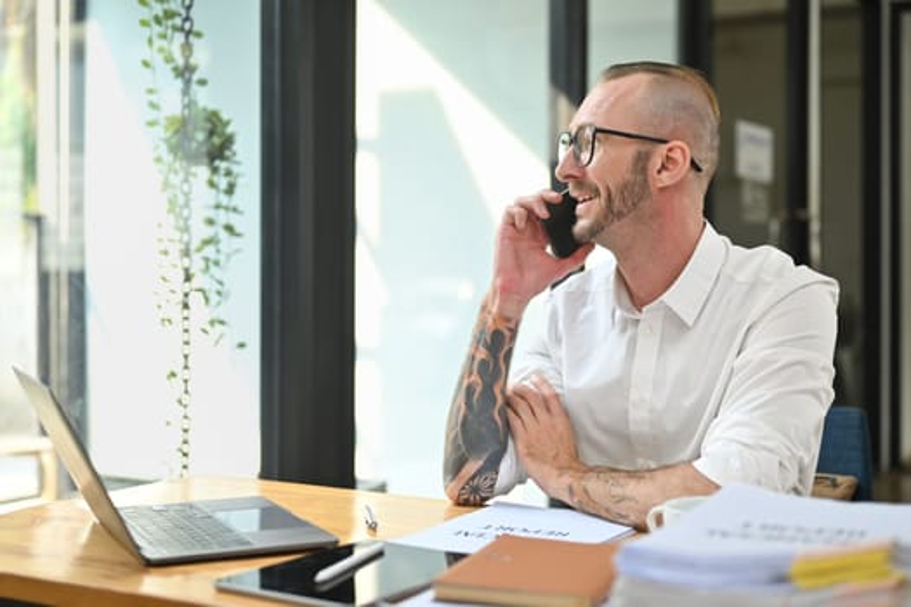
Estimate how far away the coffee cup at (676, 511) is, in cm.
135.5
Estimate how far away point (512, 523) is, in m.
1.590
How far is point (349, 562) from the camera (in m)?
1.328
